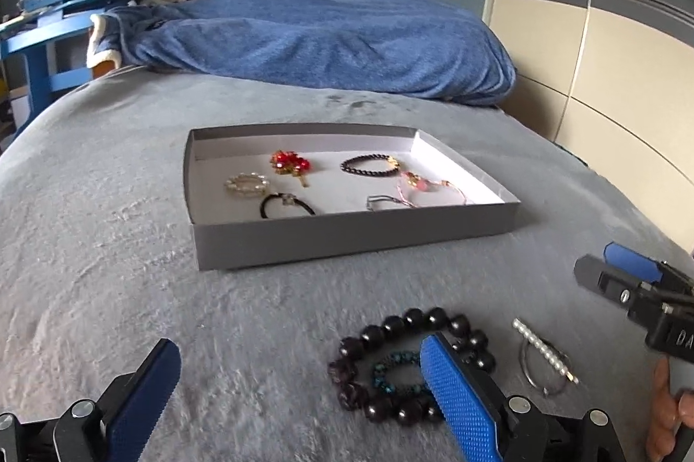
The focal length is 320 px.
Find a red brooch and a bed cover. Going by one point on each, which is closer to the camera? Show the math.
Red brooch: at (285, 161), depth ≈ 32.2 cm
Bed cover: at (50, 281), depth ≈ 17.6 cm
Comparison: 17.6 < 32.2
Closer to the camera: bed cover
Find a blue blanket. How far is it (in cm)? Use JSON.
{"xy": [413, 46], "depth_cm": 82.5}
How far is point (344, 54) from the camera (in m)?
0.82
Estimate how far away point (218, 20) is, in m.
0.79
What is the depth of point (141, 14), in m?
0.78
